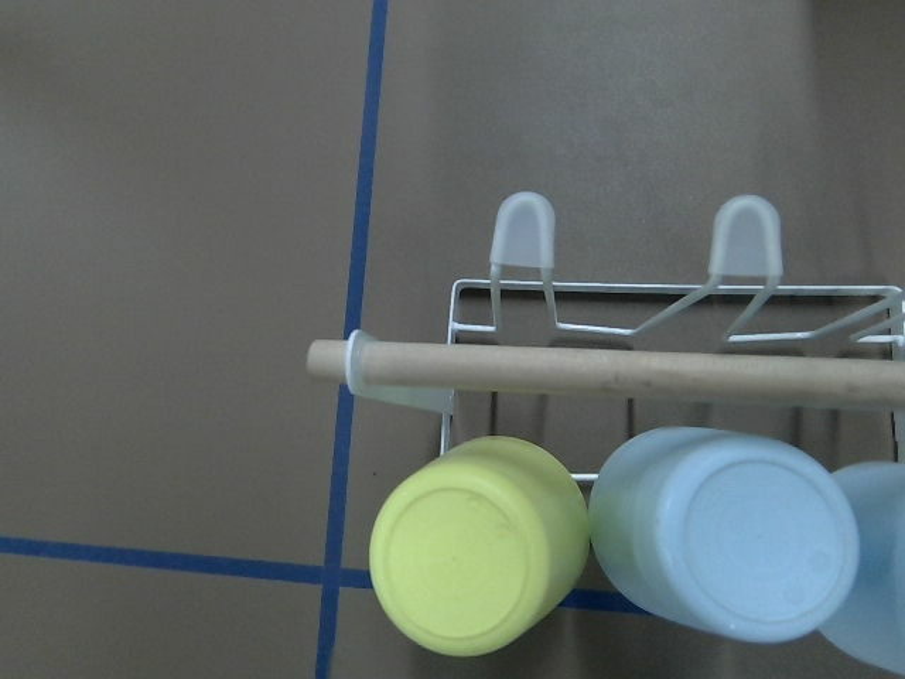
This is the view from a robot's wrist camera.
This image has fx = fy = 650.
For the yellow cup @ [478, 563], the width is 5.7 cm.
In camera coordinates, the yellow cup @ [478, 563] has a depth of 19.5 cm.
